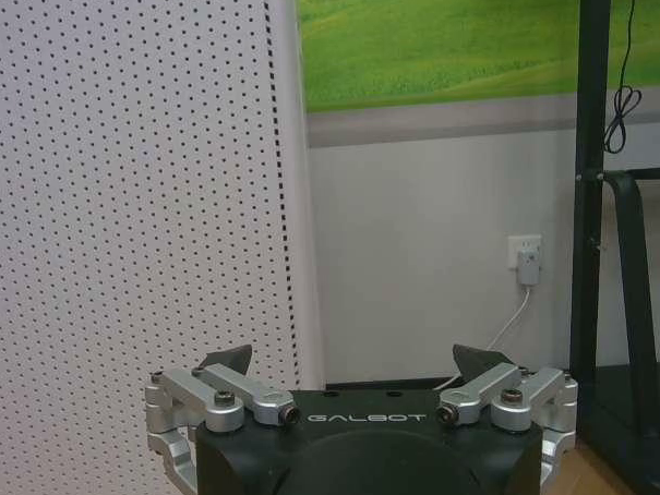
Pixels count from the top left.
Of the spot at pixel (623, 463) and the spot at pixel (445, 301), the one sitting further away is the spot at pixel (445, 301).
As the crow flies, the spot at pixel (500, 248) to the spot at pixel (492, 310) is 6.5 inches.
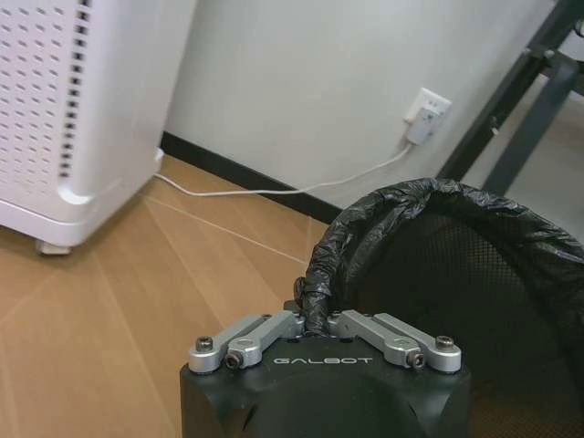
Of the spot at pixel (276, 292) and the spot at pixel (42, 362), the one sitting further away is the spot at pixel (276, 292).
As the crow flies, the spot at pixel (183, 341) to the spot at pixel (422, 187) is 17.5 inches.
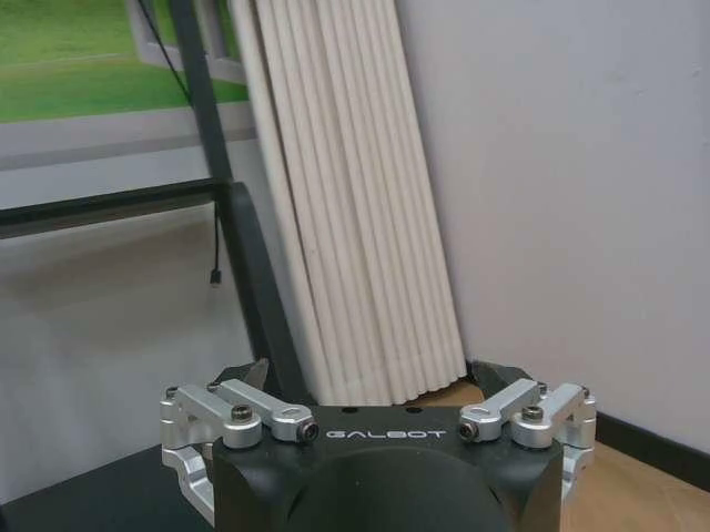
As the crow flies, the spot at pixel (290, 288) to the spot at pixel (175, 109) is 17.9 inches.
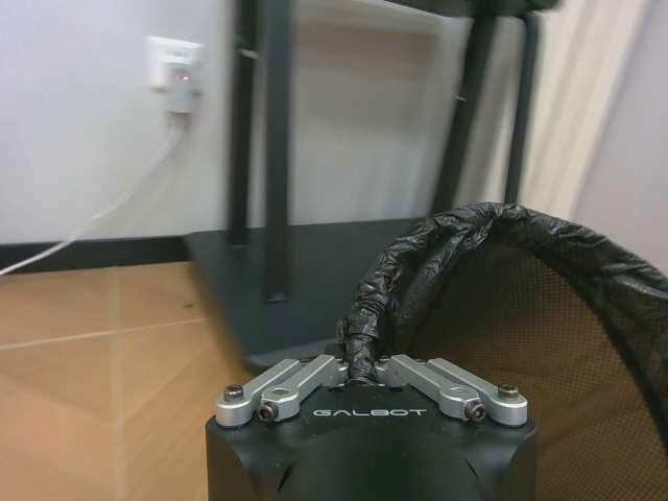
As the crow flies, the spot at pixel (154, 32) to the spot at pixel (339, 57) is 14.2 inches.
